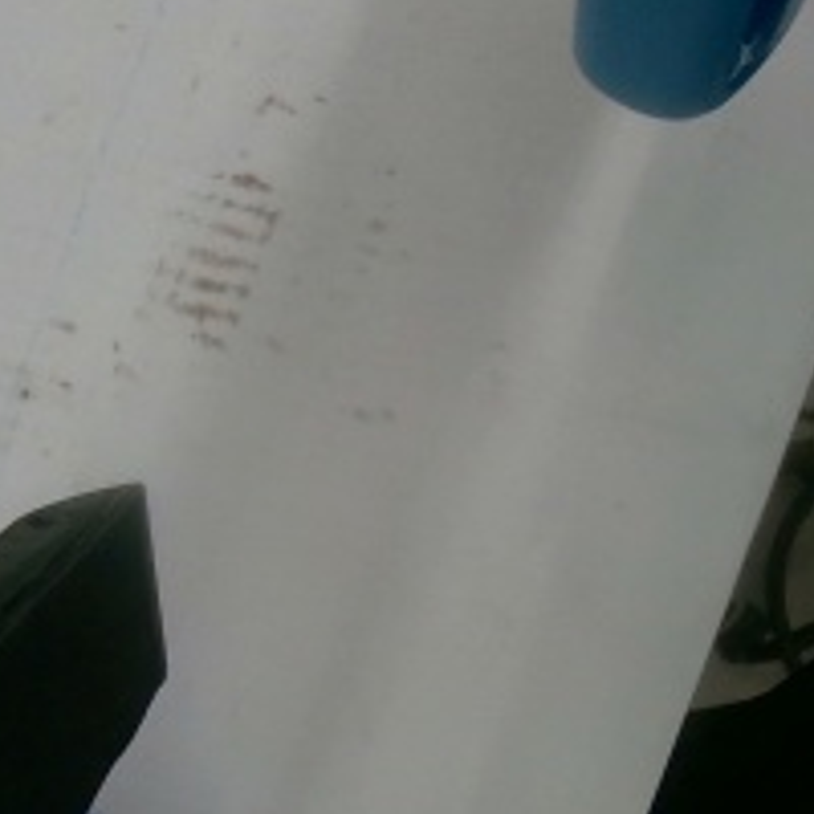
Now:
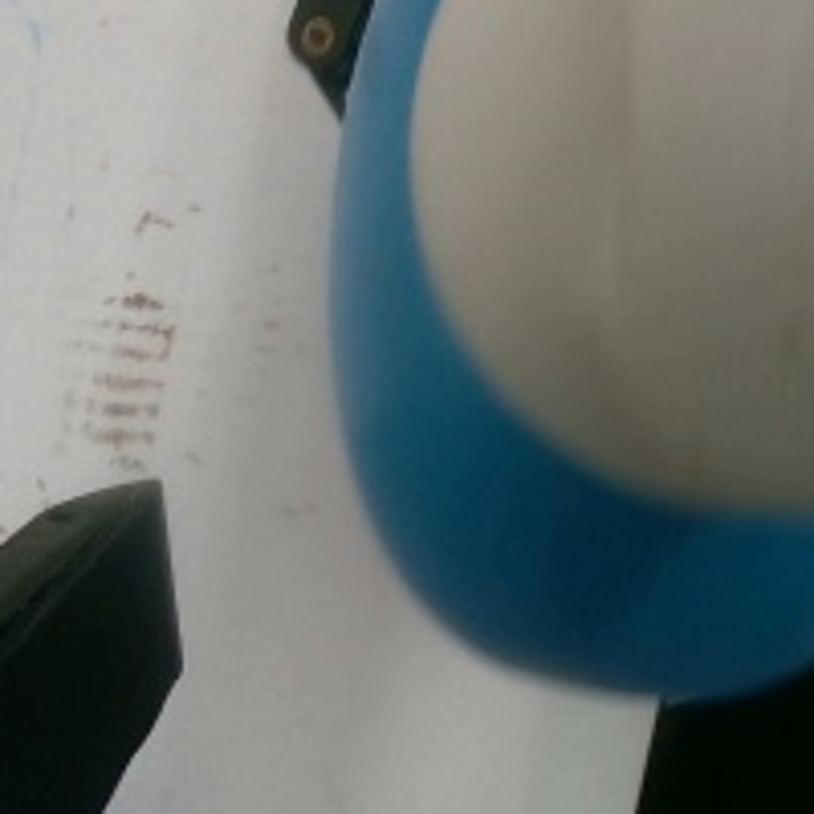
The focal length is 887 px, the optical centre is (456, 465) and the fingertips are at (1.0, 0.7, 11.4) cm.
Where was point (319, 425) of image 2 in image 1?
[414, 334]
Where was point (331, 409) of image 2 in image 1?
[423, 319]
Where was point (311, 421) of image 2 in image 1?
[401, 327]
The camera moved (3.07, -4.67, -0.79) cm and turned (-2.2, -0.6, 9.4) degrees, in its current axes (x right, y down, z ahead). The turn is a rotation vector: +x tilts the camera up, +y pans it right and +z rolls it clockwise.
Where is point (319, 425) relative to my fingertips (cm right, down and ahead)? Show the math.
In image 1: (414, 334)
Lens distortion: small
Corrected for the turn = (414, 334) rotated by (2.2, 0.6, -9.4) degrees = (399, 307)
Parallax in y = 307 − 425 = -118 px
Pixels from centre = 307 − 465 = -158 px
Depth = (focal length × move down − pixels from centre × move ahead) / parallax = (887 × (-4.67) − (-158) × (-0.79)) / (-118) = (-4142.29 − 124.82) / (-118) = -4267.11 / (-118) = 36.2 cm
Right of the camera = (x − centre x) × depth / focal length = (319 − 456) × 36.2 / 887 = -5.6 cm
Down from the camera = (y − centre y) × depth / focal length = (425 − 465) × 36.2 / 887 = -1.6 cm
Offset = (right, down, depth) − fingertips = (-5.6, -1.6, 36.2) − (1.0, 0.7, 11.4) = (-6.6, -2.3, 24.8) cm
Between the fingers? no
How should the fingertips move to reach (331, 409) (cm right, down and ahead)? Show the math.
In image 1: (423, 319)
Lens distortion: small
Corrected for the turn = (423, 319) rotated by (2.2, 0.6, -9.4) degrees = (406, 291)
Parallax in y = 291 − 409 = -118 px
Pixels from centre = 291 − 465 = -174 px
Depth = (focal length × move down − pixels from centre × move ahead) / parallax = (887 × (-4.67) − (-174) × (-0.79)) / (-118) = (-4142.29 − 137.46) / (-118) = -4279.75 / (-118) = 36.3 cm
Right of the camera = (x − centre x) × depth / focal length = (331 − 456) × 36.3 / 887 = -5.1 cm
Down from the camera = (y − centre y) × depth / focal length = (409 − 465) × 36.3 / 887 = -2.3 cm
Offset = (right, down, depth) − fingertips = (-5.1, -2.3, 36.3) − (1.0, 0.7, 11.4) = (-6.1, -3.0, 24.9) cm
Between the fingers? no
